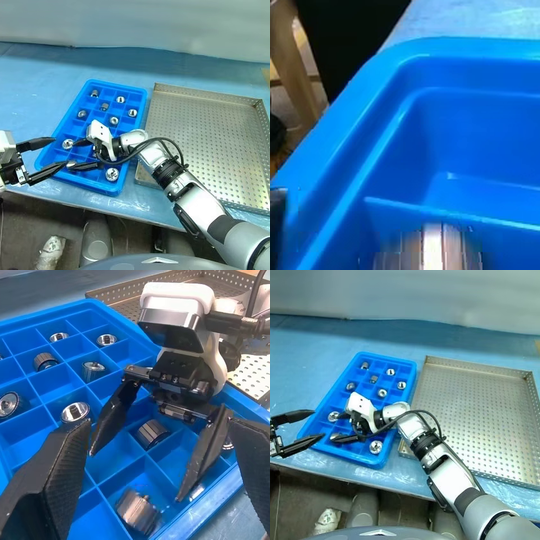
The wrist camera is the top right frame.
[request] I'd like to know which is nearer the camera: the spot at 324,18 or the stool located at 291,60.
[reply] The spot at 324,18.
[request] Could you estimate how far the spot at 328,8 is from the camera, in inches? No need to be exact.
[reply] Approximately 34 inches.
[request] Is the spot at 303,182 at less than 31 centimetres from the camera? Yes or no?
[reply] Yes.
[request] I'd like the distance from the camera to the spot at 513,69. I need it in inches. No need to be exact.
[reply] Approximately 6 inches.
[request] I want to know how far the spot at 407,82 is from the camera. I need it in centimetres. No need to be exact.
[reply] Approximately 17 centimetres.
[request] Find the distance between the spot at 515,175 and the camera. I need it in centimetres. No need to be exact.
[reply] Approximately 18 centimetres.
